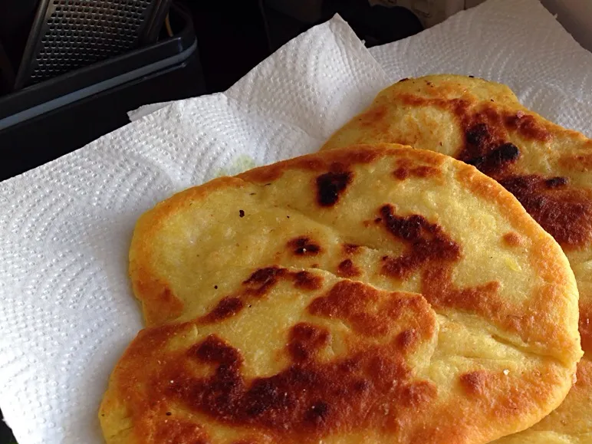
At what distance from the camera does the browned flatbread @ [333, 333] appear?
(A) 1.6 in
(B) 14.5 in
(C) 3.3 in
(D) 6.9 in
(B)
